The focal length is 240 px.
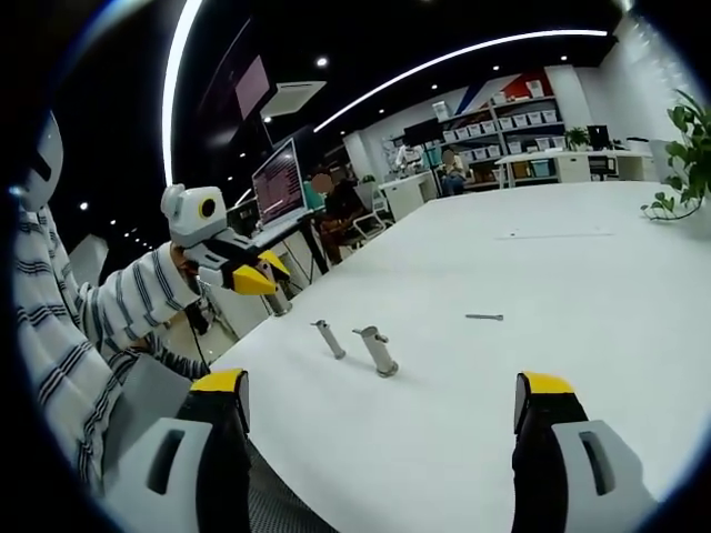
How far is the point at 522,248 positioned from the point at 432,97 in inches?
241.40

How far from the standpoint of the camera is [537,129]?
335.0cm

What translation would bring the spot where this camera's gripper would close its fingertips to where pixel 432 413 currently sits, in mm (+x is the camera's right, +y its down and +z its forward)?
(55, 73, 65)

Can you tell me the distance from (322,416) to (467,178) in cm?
512.6

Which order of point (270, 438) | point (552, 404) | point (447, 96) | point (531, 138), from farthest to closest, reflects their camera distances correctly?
point (447, 96) → point (531, 138) → point (270, 438) → point (552, 404)

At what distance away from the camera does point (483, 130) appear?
13.750ft

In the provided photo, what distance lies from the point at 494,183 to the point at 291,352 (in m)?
5.41

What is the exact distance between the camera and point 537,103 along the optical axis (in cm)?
301.0

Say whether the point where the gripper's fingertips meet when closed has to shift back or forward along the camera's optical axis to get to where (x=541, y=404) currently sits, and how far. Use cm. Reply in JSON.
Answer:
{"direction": "back", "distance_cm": 4.2}

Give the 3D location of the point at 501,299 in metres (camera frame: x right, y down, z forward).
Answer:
(0.187, 0.038, 0.300)

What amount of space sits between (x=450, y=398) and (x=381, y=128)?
6.57 meters

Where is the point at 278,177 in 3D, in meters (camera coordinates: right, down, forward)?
(-0.312, -0.323, 0.708)

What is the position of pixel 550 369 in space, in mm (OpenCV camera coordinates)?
(180, 97, 170)

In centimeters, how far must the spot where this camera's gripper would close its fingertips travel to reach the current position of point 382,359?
13.0

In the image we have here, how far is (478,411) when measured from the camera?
172 millimetres

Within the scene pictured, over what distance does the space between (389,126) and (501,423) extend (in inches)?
258.00

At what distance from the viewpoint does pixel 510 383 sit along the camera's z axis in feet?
0.59

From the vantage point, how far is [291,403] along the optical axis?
0.26m

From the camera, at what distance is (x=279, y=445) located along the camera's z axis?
0.650ft

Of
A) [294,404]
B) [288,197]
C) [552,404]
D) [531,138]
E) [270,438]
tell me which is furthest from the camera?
[531,138]

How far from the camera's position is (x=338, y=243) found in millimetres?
2442

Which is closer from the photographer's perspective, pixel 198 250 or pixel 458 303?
pixel 198 250

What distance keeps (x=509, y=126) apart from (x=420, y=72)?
2243 millimetres

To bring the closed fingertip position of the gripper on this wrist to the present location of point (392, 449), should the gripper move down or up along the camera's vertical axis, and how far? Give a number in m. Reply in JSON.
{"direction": "down", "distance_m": 0.098}

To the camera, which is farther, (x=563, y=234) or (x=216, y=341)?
(x=216, y=341)

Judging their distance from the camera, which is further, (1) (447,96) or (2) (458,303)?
(1) (447,96)

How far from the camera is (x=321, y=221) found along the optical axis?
7.866 ft
